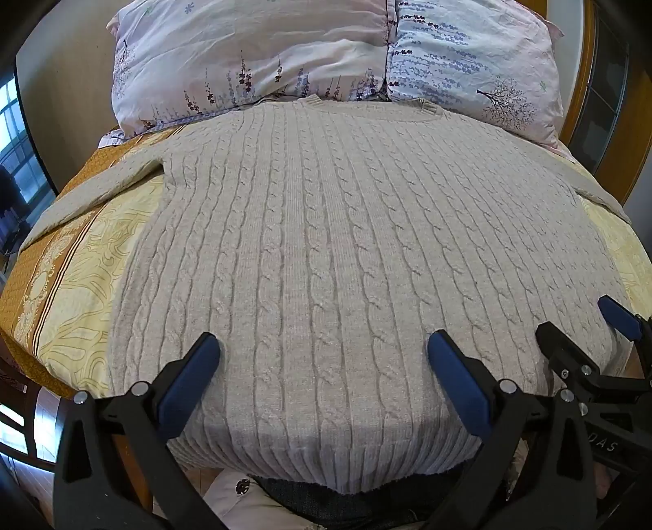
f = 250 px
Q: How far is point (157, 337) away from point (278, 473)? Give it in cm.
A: The distance is about 9.3 cm.
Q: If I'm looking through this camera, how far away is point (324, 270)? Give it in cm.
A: Depth: 13.7 cm.
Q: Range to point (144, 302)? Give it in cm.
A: It's roughly 12.1 cm from the lens.
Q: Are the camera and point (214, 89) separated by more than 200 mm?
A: yes
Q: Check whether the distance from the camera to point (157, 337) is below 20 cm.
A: yes
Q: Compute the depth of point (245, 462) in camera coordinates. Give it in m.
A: I'd say 0.085 m.
